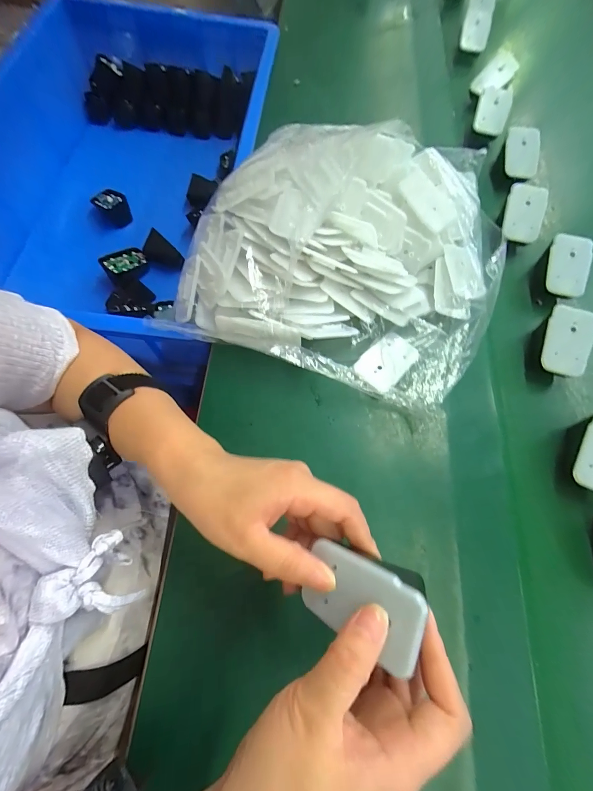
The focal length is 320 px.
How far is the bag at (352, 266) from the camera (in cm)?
33.2
